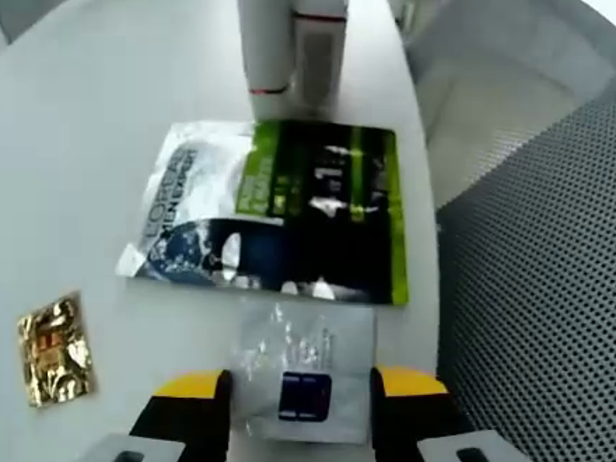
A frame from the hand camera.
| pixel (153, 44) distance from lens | 26cm. |
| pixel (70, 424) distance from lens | 10cm. |
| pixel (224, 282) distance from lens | 14cm. |
